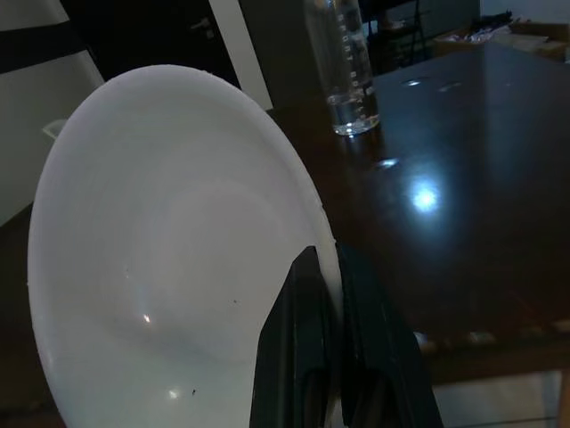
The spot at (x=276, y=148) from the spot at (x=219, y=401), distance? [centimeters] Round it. 10 centimeters
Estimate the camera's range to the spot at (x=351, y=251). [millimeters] 88 millimeters
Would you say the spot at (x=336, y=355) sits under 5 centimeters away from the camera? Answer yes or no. No
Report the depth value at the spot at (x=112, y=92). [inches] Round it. 5 inches
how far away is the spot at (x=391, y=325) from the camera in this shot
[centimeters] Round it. 7 centimeters
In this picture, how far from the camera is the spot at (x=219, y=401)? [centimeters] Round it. 14 centimeters
